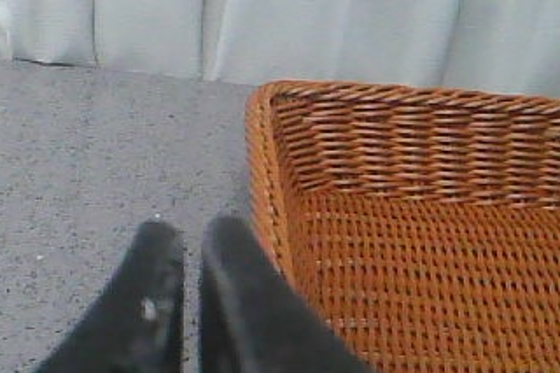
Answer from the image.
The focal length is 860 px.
Could you work out how far sideways the hand needs to shift to line up with the brown wicker basket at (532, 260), in cm?
17.9 to the right
How far is it, along the gripper's heading, from the fingertips to the brown wicker basket, in cm?
28.2
